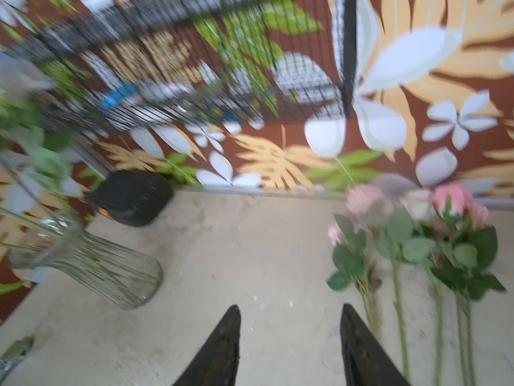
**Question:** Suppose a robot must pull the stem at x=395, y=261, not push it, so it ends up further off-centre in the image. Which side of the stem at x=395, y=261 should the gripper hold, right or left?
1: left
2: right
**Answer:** 2

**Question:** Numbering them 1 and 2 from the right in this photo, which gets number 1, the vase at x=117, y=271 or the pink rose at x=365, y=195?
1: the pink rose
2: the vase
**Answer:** 1

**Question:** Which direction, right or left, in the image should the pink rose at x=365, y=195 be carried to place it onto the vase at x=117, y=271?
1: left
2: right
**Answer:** 1

